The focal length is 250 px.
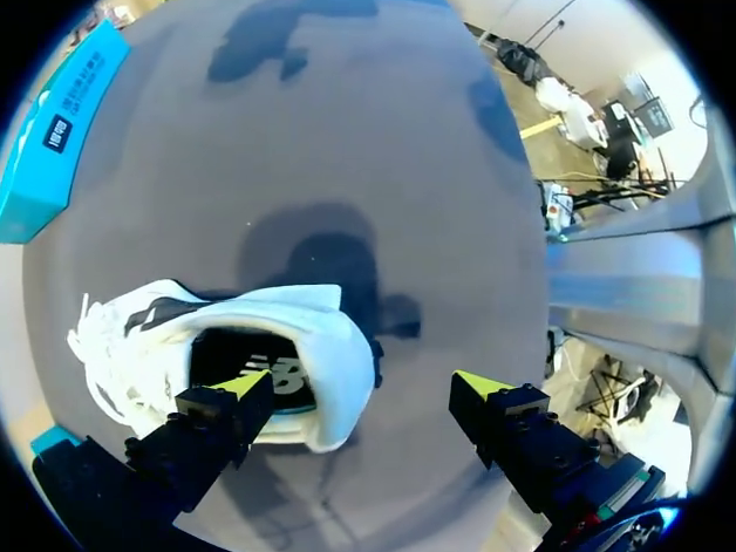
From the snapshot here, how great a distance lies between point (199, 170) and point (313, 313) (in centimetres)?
18.5

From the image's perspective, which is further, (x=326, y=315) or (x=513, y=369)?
(x=513, y=369)

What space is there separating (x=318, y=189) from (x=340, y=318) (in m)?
0.119

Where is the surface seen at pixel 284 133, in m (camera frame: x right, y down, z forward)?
(-0.076, -0.132, 0.191)

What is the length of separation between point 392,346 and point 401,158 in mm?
167

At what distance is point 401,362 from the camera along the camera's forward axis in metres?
0.206

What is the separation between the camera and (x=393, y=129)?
0.207 meters

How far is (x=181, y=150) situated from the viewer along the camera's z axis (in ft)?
0.570

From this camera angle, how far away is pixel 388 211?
8.07 inches

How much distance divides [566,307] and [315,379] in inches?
23.63

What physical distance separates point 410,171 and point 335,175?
2.65 inches

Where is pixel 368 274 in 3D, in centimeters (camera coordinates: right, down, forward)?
(0.0, -0.1, 20.2)

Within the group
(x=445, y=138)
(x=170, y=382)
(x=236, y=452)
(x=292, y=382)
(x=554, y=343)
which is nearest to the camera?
(x=236, y=452)

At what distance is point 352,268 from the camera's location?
0.200m

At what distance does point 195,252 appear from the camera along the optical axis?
17.9 cm

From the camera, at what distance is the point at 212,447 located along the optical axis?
0.044m

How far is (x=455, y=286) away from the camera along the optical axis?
0.701 ft

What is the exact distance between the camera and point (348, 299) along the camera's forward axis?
19.9cm

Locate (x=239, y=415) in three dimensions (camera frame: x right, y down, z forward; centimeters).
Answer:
(-4.2, 4.6, 6.4)

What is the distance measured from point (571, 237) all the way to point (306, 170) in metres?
0.661

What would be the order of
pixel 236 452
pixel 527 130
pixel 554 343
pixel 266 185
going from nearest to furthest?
pixel 236 452
pixel 266 185
pixel 554 343
pixel 527 130

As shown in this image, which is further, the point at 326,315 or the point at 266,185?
the point at 266,185

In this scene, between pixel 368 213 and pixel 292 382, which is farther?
pixel 368 213
